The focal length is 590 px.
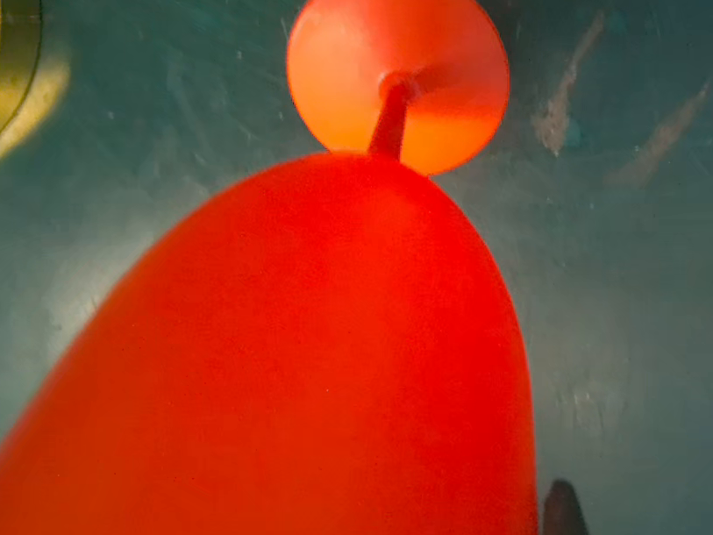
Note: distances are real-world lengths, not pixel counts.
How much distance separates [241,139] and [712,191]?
0.202m

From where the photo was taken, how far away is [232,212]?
3.82 inches

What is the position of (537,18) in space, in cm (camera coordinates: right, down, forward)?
(7.1, -9.3, 21.9)

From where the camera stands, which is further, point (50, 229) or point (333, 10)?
point (50, 229)

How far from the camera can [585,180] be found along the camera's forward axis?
0.237 meters

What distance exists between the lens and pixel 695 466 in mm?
273

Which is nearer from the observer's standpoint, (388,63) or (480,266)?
(480,266)

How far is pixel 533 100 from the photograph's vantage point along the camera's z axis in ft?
0.756

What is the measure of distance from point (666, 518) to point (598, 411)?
69 mm

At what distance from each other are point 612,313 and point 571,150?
0.075 metres

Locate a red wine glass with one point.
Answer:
(268,381)

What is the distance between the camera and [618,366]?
0.863 feet

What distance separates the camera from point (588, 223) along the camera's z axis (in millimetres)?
243

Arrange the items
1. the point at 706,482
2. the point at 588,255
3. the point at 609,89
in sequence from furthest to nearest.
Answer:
the point at 706,482 → the point at 588,255 → the point at 609,89

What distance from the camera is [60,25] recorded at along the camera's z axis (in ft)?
0.862

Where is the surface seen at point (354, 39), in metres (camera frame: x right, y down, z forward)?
(0.000, -0.062, 0.169)

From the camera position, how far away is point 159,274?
89 mm

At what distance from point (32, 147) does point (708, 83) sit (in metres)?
0.280
